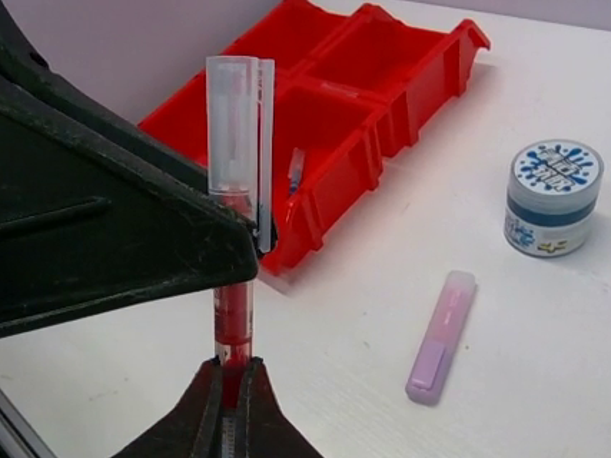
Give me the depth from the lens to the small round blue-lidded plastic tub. 417 millimeters
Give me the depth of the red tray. 521 millimeters
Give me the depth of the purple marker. 432 millimeters
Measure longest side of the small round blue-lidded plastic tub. 90 millimeters
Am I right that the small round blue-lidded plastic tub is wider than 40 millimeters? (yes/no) Yes
